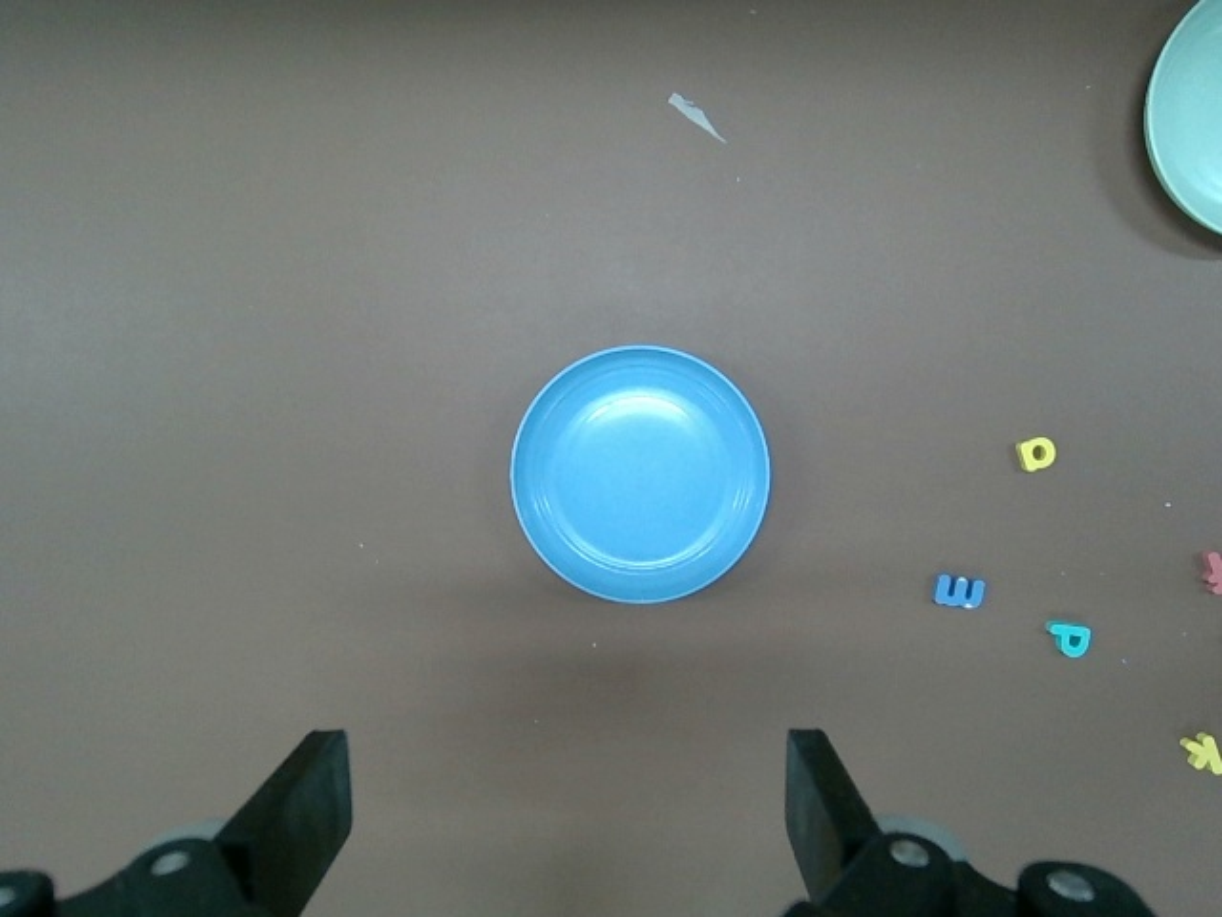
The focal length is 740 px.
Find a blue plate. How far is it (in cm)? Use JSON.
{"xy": [638, 467], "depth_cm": 58.3}
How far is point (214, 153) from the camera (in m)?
0.58
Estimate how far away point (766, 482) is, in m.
0.56
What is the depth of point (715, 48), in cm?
56.2
